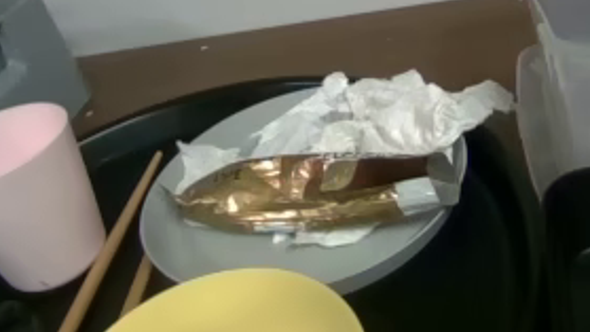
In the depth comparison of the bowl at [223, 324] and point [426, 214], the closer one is the bowl at [223, 324].
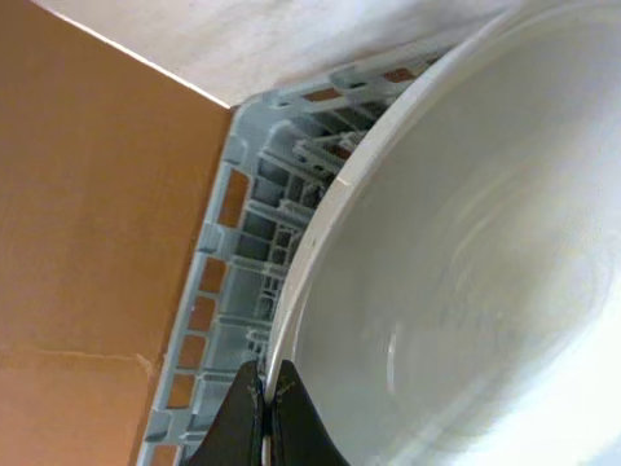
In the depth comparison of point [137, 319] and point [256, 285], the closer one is point [256, 285].
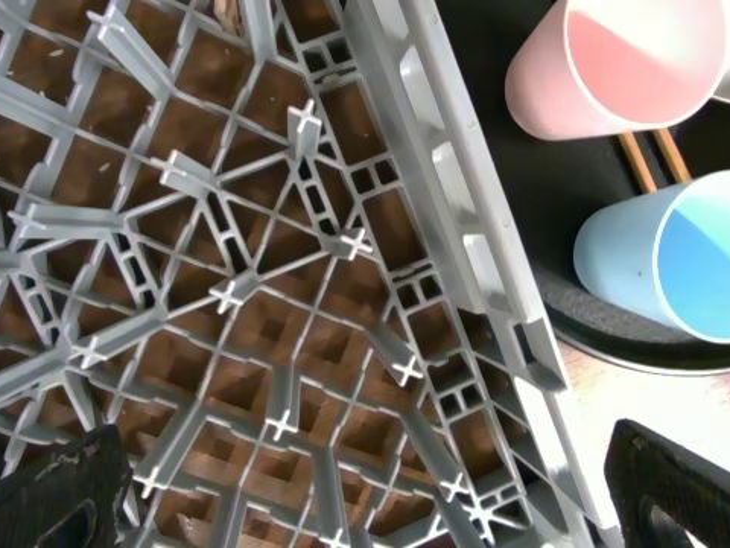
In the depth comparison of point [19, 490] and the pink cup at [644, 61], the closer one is point [19, 490].
